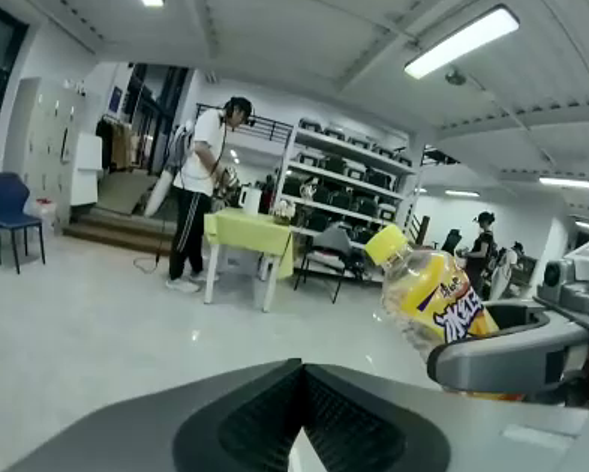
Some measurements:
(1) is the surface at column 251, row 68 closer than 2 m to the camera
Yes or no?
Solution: no
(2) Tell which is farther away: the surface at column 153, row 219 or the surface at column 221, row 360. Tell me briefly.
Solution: The surface at column 153, row 219.
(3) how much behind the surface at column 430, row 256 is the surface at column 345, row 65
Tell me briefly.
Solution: Estimated 2.46 m.
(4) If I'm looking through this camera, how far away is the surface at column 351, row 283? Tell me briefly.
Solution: About 3.38 m from the camera.
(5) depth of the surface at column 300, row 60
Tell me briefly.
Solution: 2.74 m.
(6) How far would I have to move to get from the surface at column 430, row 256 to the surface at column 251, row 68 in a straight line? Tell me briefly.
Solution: Somewhere around 3.70 m.
